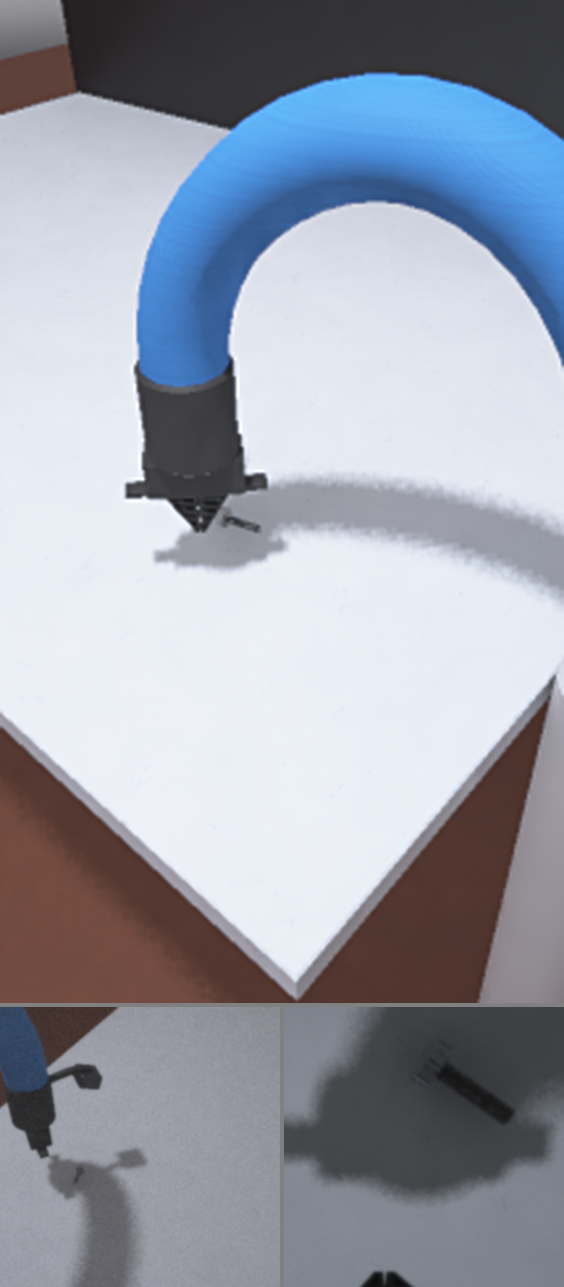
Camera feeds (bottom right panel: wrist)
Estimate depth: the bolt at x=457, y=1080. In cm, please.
16.9 centimeters

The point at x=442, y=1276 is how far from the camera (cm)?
21.4 centimeters

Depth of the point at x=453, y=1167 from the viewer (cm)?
19.6 centimeters

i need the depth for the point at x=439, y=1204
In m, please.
0.201 meters

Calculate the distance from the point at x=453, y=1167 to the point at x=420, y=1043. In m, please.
0.056 meters

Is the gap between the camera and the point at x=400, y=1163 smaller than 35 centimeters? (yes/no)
Yes

